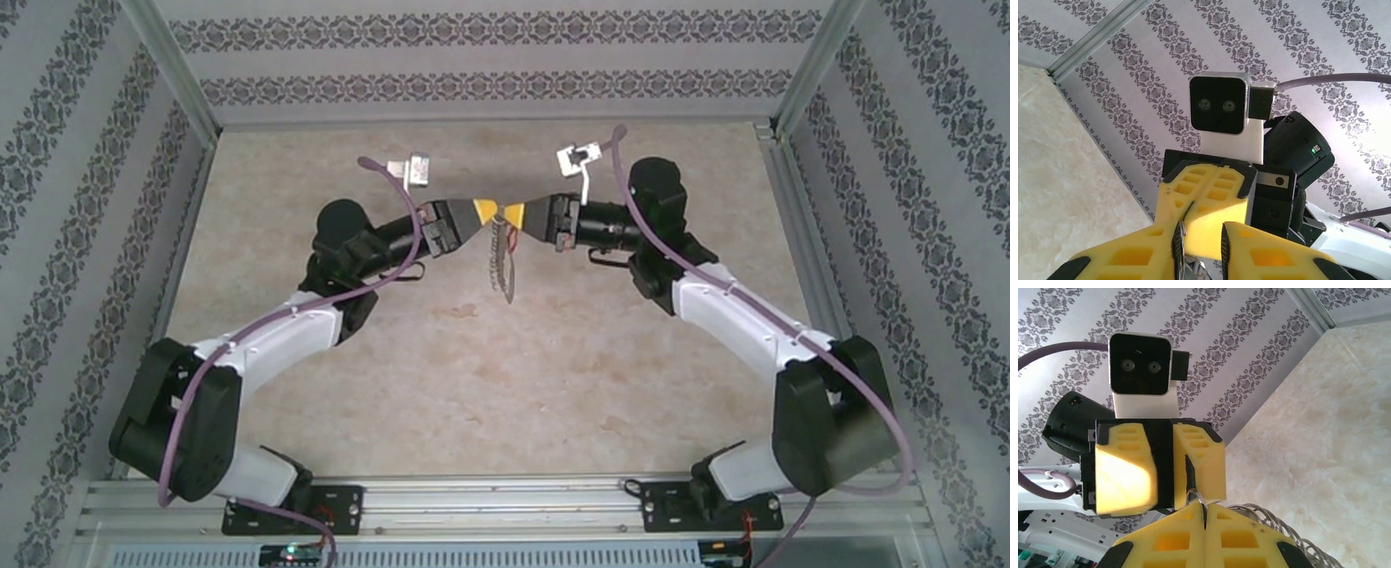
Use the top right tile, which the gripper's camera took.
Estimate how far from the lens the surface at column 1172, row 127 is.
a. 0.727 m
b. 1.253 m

a

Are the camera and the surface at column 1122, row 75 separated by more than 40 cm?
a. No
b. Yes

b

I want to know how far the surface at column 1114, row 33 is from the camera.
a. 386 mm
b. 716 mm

b

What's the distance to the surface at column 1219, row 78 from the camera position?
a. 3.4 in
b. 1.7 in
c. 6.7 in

c

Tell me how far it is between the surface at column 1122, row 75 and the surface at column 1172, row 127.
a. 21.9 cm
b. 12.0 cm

a

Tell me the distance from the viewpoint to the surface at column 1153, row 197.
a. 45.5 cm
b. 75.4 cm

b

